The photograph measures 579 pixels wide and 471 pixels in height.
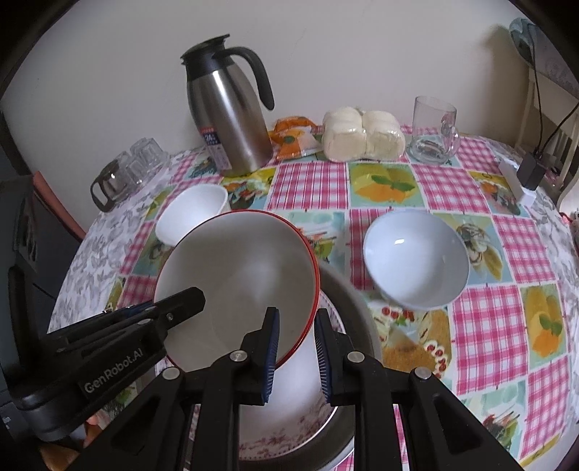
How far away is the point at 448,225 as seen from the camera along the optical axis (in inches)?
7.80

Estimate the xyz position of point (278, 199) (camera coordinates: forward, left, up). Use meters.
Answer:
(0.343, 0.023, 0.089)

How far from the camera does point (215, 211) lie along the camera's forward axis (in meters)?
0.332

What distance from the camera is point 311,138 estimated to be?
0.377 metres

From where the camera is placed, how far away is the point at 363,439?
4.2 centimetres

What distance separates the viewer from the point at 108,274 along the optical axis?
0.342 metres

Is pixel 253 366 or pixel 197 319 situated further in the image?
pixel 197 319

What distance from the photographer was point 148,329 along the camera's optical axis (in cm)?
8.3

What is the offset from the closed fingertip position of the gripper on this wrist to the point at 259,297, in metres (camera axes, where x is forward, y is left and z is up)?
(0.053, 0.030, 0.001)

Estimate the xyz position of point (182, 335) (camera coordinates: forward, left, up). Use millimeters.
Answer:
(135, 78, -56)

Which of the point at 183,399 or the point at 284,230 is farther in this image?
the point at 284,230

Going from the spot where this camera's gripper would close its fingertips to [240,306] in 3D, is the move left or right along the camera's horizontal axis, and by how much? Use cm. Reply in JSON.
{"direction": "left", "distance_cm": 4.6}

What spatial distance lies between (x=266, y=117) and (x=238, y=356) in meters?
0.564

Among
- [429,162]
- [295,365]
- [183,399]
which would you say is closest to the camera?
[183,399]

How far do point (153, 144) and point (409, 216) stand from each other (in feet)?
2.140

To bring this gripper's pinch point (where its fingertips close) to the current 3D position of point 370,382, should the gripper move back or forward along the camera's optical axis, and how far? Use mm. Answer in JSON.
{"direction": "back", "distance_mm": 67}

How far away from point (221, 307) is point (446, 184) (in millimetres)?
379

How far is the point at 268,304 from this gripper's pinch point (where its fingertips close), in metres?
0.054

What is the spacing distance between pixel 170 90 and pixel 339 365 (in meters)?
0.692

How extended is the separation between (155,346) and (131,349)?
0.68 inches

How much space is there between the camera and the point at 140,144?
487 mm

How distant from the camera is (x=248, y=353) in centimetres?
8.2

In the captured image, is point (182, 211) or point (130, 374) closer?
point (130, 374)

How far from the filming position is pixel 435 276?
0.683 ft

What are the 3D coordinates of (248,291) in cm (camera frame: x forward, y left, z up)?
(18.5, 3.8, -3.1)

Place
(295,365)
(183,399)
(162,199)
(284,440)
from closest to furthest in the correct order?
(183,399), (284,440), (295,365), (162,199)

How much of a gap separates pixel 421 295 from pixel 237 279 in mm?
185
